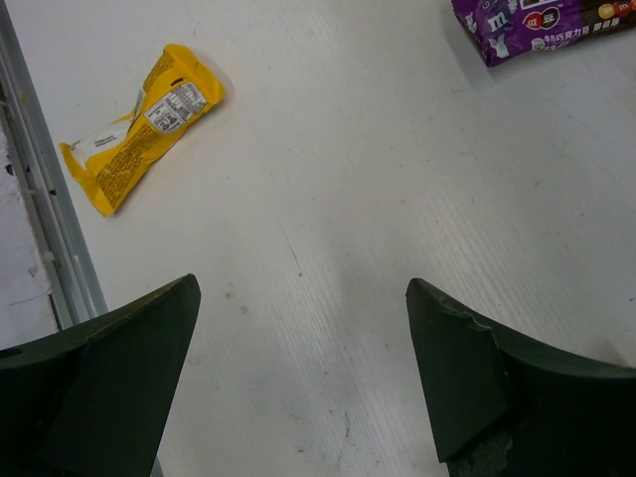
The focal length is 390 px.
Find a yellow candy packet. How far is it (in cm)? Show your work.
Position in the image: (139, 124)
Edge pixels: (80, 185), (202, 63)
Apparent size = √((202 - 80)² + (185 - 63)²) = 173 px
Real size ≈ 13.0 cm
Distance from the camera = focal length · real size / apparent size = 390 · 13.0 / 173 = 29.3 cm
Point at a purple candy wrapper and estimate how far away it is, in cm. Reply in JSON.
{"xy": [527, 25], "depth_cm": 21.7}
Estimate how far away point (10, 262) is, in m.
0.326
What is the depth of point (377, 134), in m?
0.259
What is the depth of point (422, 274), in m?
0.245
